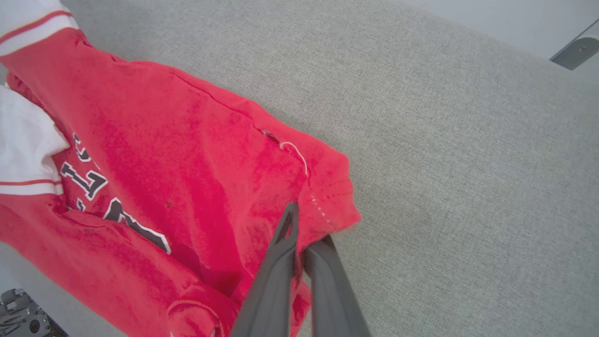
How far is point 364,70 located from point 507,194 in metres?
0.168

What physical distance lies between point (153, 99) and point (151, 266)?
0.432 ft

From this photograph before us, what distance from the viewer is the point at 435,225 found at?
186 mm

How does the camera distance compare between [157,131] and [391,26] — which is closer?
[157,131]

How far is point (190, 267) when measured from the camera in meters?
0.175

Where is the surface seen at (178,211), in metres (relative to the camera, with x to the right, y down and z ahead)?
(-0.095, 0.035, 0.182)

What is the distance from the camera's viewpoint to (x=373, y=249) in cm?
18.4

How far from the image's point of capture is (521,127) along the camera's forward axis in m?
0.210

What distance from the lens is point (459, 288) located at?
175 mm

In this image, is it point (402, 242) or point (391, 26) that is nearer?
point (402, 242)

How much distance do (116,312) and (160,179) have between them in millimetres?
107

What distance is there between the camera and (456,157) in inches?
7.90

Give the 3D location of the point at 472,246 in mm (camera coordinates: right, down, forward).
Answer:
(141, 64, 182)

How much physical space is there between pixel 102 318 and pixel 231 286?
12.4 cm

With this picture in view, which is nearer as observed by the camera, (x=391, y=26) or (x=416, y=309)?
(x=416, y=309)

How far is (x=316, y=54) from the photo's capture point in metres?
0.234

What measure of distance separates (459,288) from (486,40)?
0.261m

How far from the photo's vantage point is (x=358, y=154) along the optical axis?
7.96 inches

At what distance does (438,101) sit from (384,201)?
11.3 centimetres

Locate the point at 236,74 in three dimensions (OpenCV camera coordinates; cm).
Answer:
(-6.2, -9.4, 22.9)

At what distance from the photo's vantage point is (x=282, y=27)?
247mm
